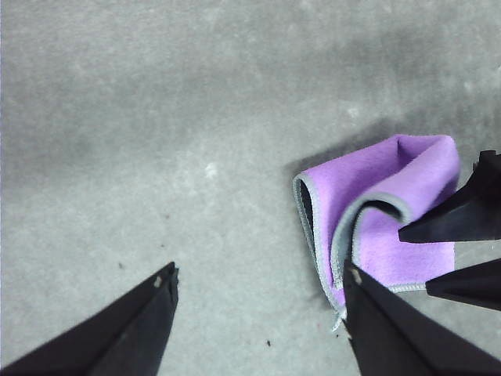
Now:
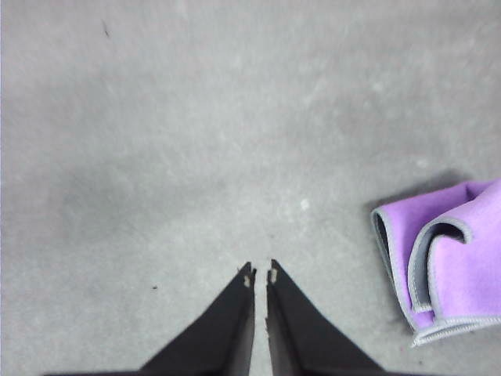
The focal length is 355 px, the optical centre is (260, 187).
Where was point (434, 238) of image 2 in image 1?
[364, 209]
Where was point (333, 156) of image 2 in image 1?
[248, 102]
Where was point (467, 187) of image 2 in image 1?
[399, 142]
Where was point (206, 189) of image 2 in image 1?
[60, 154]
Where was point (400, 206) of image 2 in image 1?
[327, 170]
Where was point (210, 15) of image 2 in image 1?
out of view
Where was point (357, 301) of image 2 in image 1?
[274, 282]
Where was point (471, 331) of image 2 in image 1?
hidden
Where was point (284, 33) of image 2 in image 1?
out of view
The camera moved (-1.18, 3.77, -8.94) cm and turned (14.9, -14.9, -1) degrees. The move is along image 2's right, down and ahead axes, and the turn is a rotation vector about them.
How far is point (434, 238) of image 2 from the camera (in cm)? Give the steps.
In image 1: (364, 209)
Lens distortion: small
Corrected for the turn = (364, 209) rotated by (-14.9, 14.9, 1) degrees = (484, 318)
Parallax in y = 318 - 238 = 80 px
Pixels from centre = 318 - 187 = 131 px
Depth = (focal length * move down - pixels from centre * move ahead) / parallax = (355 * 3.77 - 131 * (-8.94)) / 80 = (1338.35 - (-1171.14)) / 80 = 2509.49 / 80 = 31.4 cm
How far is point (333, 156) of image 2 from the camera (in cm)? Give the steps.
In image 1: (248, 102)
Lens distortion: small
Corrected for the turn = (248, 102) rotated by (-14.9, 14.9, 1) degrees = (342, 196)
Parallax in y = 196 - 156 = 40 px
Pixels from centre = 196 - 187 = 9 px
Depth = (focal length * move down - pixels from centre * move ahead) / parallax = (355 * 3.77 - 9 * (-8.94)) / 40 = (1338.35 - (-80.46)) / 40 = 1418.81 / 40 = 35.5 cm
